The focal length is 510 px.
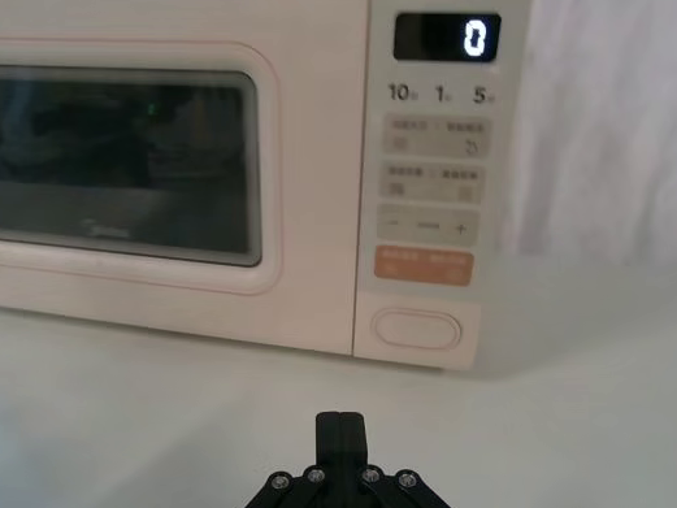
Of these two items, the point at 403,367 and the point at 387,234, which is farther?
the point at 403,367

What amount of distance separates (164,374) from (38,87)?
20.2 cm

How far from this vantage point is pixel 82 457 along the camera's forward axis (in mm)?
280

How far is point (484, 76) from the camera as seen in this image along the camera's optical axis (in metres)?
0.26

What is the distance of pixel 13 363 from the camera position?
1.147ft

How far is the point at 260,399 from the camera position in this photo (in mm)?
329

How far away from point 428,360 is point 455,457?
0.07m

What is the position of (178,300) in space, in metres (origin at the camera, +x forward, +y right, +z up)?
(0.355, -0.113, -0.033)

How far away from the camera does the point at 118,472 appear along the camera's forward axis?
0.898ft

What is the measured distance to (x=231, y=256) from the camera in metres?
0.34

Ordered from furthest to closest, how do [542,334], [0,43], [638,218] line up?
[638,218] → [542,334] → [0,43]

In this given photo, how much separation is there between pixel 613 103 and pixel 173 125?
0.47m

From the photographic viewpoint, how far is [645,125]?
1.816 feet

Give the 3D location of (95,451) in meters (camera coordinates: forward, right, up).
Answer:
(0.285, -0.139, -0.113)

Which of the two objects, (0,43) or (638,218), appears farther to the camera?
(638,218)

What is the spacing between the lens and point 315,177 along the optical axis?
0.987 ft

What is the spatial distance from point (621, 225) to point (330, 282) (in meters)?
0.43

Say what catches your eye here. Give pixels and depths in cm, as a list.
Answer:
- button (417,328): 33.2 cm
